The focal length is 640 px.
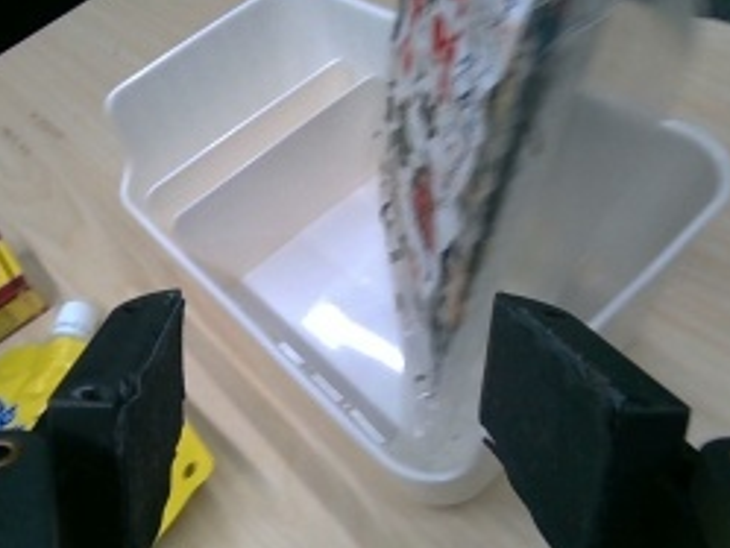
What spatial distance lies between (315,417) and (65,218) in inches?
8.67

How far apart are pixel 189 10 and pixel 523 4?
446 mm

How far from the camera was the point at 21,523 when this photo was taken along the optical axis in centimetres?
5.2

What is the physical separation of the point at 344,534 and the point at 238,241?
146mm

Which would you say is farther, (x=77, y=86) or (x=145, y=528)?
(x=77, y=86)

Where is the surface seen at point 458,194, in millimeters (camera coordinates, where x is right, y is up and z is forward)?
(25, 22, 183)

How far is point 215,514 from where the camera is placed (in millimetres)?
256

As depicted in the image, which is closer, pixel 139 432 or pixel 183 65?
pixel 139 432

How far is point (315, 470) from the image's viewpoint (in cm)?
26.3

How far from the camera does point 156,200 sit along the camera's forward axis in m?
0.29

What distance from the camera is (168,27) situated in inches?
19.81

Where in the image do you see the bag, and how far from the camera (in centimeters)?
(470, 127), 17.1 centimeters

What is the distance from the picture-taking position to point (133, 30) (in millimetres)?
511

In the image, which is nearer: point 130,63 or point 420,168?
point 420,168

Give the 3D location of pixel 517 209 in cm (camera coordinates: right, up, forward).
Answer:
(3.7, 1.6, 16.5)

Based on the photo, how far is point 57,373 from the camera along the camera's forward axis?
0.29m

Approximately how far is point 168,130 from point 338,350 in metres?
0.14

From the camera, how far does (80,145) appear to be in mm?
427
